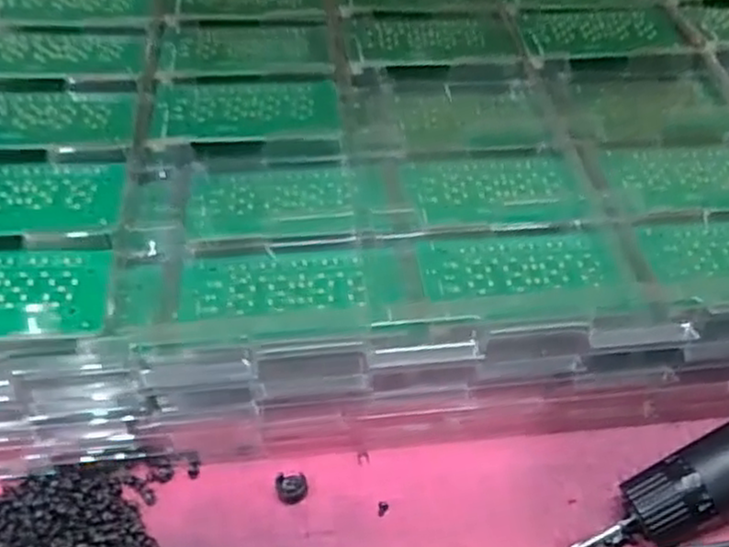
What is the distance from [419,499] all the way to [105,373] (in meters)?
0.154

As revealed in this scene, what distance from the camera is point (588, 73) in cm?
49.7

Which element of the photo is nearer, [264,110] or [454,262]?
[454,262]

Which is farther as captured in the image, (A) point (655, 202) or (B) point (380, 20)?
(B) point (380, 20)

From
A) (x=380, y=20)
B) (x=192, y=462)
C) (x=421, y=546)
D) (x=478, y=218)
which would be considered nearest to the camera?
(x=421, y=546)

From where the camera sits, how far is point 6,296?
340 millimetres

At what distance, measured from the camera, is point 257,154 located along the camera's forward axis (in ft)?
1.415

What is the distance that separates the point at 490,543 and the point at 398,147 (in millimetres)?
235

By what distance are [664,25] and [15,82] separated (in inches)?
16.35

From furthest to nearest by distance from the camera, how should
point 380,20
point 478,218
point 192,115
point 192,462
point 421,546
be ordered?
1. point 380,20
2. point 192,115
3. point 478,218
4. point 192,462
5. point 421,546

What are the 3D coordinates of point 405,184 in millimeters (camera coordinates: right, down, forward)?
(23, -47, 422)

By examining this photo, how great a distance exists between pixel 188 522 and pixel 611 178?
0.293 m

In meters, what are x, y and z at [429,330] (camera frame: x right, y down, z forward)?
(0.031, 0.028, 0.347)

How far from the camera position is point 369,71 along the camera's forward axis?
48.7 centimetres

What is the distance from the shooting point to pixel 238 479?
35.1 centimetres

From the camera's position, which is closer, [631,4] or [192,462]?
[192,462]

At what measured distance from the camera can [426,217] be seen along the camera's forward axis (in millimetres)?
400

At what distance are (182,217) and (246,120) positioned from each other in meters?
0.080

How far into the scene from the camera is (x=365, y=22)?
528mm

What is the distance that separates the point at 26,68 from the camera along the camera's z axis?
473 mm

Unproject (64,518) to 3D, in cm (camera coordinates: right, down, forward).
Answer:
(-13.4, 11.0, 32.5)

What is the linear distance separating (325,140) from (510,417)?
0.186 m

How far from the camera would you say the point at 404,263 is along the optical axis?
1.235ft
